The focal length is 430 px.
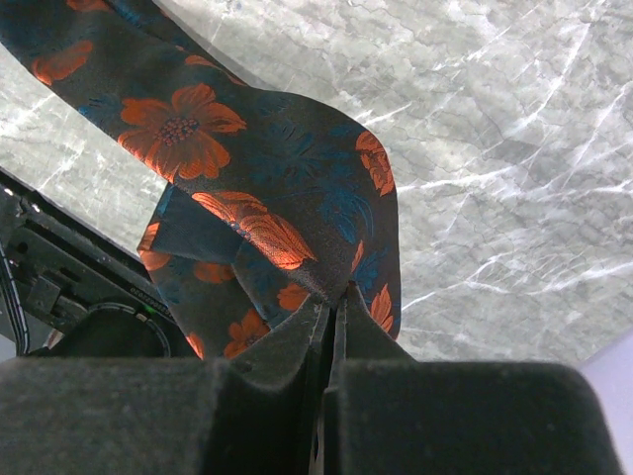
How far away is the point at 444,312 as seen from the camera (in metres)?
0.29

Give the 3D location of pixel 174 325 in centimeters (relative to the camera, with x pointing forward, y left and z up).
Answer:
(31.8, 10.1, -6.3)

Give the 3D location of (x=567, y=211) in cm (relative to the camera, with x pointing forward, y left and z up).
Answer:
(24.2, -14.9, 1.6)

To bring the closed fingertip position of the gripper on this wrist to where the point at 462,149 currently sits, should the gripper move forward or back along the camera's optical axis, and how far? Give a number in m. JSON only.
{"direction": "forward", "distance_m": 0.088}

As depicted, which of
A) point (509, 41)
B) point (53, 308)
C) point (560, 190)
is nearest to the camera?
point (509, 41)

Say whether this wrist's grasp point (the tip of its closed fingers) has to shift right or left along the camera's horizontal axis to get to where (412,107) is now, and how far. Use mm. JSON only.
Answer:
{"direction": "right", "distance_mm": 46}

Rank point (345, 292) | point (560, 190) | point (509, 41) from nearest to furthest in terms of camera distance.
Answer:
point (345, 292) → point (509, 41) → point (560, 190)

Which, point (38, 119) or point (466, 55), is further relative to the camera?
point (38, 119)

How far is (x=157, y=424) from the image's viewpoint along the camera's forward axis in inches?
1.24

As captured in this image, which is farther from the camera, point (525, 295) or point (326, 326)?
point (525, 295)

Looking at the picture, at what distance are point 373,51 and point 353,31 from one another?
0.01 m

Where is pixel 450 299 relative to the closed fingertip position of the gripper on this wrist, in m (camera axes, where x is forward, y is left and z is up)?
(0.132, -0.082, -0.023)

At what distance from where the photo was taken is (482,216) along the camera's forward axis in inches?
9.93

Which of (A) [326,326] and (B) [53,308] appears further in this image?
(B) [53,308]

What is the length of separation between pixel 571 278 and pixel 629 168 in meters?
0.07

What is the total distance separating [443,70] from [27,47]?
21.5 centimetres

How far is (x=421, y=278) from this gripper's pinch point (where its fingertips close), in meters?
0.14

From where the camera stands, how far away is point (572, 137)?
22.4cm

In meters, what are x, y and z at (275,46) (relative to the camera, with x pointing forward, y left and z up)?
(0.232, 0.022, 0.103)

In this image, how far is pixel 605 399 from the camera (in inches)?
11.05

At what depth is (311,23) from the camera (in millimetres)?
223

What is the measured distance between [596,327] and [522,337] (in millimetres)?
49

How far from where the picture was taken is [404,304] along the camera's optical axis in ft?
0.94

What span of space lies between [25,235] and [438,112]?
0.918 feet

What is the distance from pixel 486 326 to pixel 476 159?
0.12 meters

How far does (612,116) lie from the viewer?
21.6 cm

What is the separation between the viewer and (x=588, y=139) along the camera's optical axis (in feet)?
0.73
